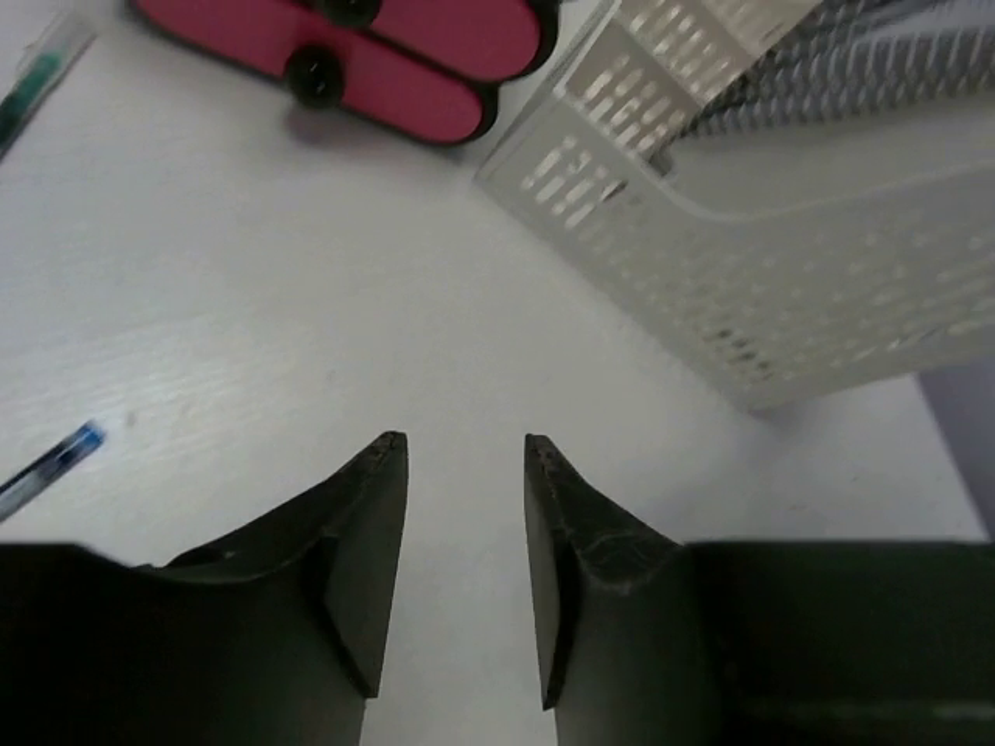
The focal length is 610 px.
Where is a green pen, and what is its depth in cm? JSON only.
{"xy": [70, 34], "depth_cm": 28.6}
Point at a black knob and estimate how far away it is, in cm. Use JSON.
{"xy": [316, 81], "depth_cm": 29.8}
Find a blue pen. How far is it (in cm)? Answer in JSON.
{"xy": [25, 481], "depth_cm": 23.4}
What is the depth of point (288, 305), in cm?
30.7
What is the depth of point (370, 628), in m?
0.111
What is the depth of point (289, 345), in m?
0.302
